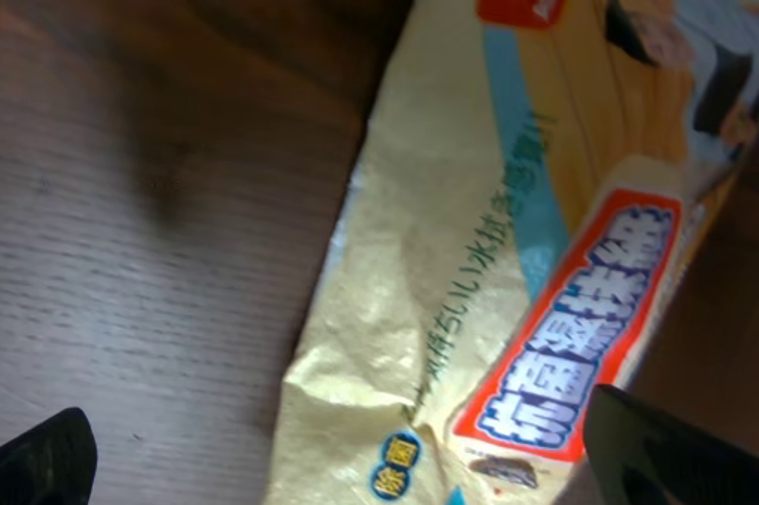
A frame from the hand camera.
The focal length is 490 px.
fingertips—the pale yellow snack bag seen at 509,268 distance? Answer in a sentence.

The straight-line distance between the gripper tips and the pale yellow snack bag seen at 509,268 is 0.058 meters.

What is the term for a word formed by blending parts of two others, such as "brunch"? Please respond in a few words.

A portmanteau, or blend

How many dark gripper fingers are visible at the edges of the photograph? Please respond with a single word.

Two

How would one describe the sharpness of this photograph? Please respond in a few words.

Soft and somewhat blurry

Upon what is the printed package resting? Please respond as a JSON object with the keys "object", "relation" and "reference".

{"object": "printed package", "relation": "on", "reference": "brown wood-grain surface"}

